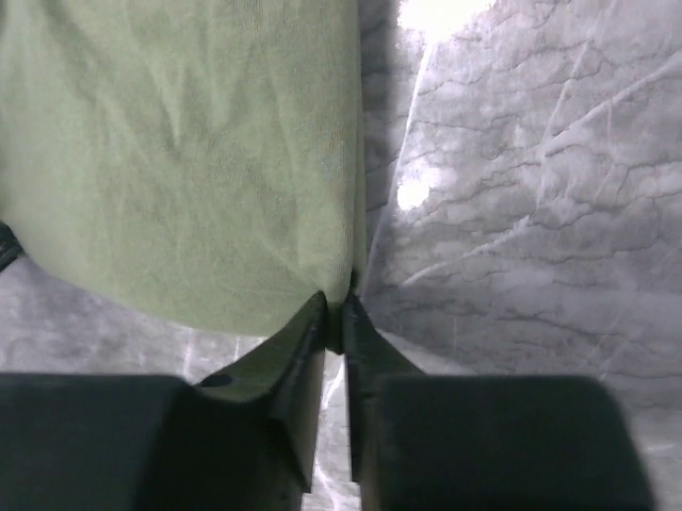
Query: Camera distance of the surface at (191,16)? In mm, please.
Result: 130 mm
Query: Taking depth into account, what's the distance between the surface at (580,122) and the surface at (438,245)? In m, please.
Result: 0.049 m
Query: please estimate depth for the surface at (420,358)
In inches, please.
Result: 5.8 in
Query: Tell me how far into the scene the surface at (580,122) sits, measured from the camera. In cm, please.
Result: 9.6 cm
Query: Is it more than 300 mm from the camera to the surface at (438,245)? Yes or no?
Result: no
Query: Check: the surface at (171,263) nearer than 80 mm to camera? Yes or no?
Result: no
